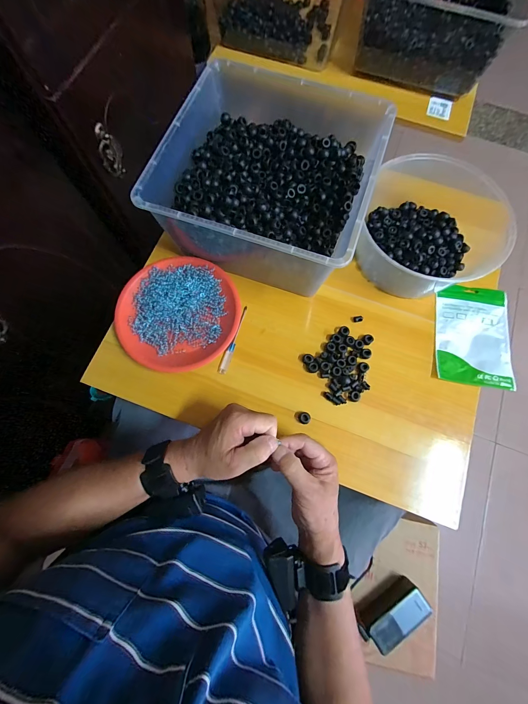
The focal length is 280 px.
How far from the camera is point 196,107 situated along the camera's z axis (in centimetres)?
43.3

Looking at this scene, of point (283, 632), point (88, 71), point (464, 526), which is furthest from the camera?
point (464, 526)

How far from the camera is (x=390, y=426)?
42.9 cm

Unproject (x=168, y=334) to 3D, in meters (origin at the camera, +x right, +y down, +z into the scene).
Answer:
(-0.157, -0.028, 0.463)

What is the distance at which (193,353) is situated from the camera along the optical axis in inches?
17.91

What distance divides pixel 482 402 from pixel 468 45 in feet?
2.918

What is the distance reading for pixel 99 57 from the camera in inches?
15.77

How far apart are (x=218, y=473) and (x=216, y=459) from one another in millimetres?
18

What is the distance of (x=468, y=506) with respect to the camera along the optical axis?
856 millimetres

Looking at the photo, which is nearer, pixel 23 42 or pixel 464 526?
pixel 23 42

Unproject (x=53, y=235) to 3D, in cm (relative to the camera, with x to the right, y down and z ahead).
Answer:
(-38.2, -21.2, 51.2)

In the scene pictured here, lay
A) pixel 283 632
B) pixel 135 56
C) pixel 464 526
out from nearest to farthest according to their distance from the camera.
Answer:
1. pixel 283 632
2. pixel 135 56
3. pixel 464 526

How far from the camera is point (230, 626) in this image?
0.793ft

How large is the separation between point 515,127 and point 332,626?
183.4 centimetres

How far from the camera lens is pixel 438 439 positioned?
0.418 meters

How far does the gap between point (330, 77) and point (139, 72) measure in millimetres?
390

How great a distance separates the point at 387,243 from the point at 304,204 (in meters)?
0.159

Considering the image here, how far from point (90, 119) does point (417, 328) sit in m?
0.611

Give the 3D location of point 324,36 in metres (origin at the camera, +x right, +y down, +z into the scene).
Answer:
(0.138, -0.719, 0.643)

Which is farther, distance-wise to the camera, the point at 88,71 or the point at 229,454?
the point at 88,71

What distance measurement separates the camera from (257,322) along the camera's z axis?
1.555 feet

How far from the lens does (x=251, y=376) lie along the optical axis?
0.453 m
